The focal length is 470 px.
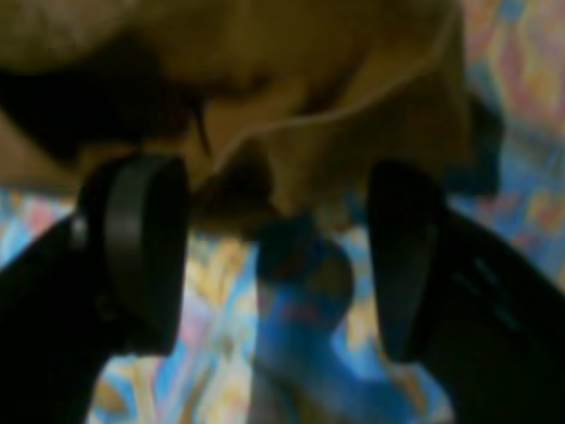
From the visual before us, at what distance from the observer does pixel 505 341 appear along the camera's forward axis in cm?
7.0

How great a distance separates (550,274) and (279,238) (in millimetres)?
83

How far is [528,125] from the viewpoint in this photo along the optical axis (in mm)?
153

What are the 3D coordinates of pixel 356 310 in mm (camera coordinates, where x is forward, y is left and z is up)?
(150, -23, -31)

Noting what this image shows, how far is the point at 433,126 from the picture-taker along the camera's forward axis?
12.5 cm

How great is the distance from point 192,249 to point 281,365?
0.162 feet

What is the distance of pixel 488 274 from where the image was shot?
0.075 m

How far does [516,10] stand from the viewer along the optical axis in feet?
0.525

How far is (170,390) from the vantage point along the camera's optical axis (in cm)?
15.6

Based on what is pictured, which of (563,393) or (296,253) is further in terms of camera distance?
(296,253)

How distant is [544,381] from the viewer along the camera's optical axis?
0.208 feet

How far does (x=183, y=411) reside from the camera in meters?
0.154

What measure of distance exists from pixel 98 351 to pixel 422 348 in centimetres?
6.3

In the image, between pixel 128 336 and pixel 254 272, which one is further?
pixel 254 272

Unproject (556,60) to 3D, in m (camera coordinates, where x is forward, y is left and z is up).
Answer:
(0.155, -0.088, 0.049)

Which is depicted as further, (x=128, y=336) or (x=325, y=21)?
(x=325, y=21)

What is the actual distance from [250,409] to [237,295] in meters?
0.037
